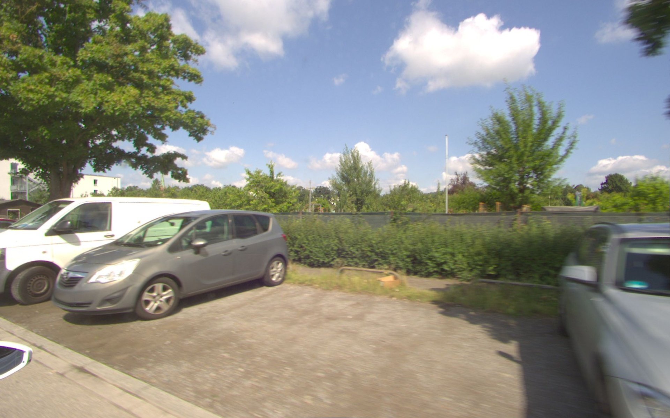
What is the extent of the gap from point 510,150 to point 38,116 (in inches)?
485

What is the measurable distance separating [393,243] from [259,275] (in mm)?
3587

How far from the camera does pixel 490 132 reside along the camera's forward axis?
436 inches

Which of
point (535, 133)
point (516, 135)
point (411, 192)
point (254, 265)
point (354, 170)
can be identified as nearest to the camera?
point (254, 265)

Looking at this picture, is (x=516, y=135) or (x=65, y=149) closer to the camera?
(x=65, y=149)

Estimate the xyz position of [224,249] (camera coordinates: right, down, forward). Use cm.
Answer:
(-198, 59, 611)

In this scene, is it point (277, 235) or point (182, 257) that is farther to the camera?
point (277, 235)

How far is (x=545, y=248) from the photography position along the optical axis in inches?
284

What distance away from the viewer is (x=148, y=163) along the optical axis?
36.5 ft

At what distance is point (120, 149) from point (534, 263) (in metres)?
11.6

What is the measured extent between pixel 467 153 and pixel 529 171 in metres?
2.09

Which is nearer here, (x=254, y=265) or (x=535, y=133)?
(x=254, y=265)

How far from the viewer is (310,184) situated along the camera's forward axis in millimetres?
14117

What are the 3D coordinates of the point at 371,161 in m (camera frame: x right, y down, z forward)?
(3.51, -5.06, 33.33)

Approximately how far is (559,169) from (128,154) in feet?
43.3

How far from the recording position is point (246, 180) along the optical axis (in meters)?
20.6

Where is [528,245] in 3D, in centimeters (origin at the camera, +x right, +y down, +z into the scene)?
(412, 62, 732)

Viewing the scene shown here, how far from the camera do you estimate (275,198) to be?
2086 cm

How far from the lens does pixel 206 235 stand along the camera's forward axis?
660cm

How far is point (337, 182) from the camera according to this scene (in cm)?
3260

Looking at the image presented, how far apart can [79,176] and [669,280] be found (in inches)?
463

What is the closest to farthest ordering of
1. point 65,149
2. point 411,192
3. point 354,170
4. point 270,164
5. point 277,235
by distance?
1. point 277,235
2. point 65,149
3. point 270,164
4. point 411,192
5. point 354,170

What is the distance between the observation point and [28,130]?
317 inches
